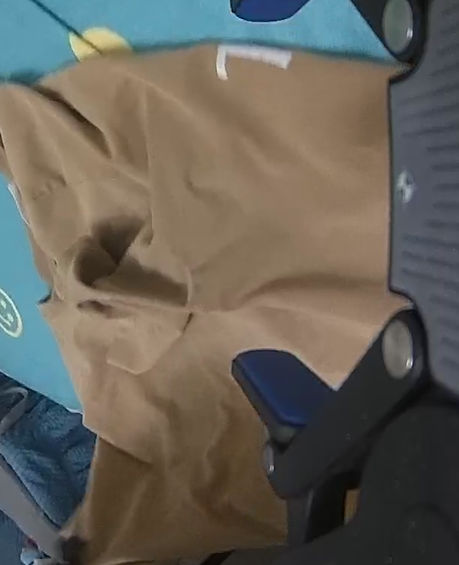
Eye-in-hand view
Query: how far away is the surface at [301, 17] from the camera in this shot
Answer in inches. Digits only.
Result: 9.4
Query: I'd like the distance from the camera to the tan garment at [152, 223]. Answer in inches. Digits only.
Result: 13.1
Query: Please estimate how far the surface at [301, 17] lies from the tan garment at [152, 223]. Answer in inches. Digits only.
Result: 6.0
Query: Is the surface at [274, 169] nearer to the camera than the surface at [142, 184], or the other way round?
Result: surface at [274, 169]
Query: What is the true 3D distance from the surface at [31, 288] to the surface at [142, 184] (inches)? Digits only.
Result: 11.1
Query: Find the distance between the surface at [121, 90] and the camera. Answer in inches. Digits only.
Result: 12.0
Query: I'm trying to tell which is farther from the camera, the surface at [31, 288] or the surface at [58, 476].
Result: surface at [58, 476]
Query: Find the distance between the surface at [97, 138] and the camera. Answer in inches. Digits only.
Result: 13.3
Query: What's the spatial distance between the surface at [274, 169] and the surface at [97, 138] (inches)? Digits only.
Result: 5.1
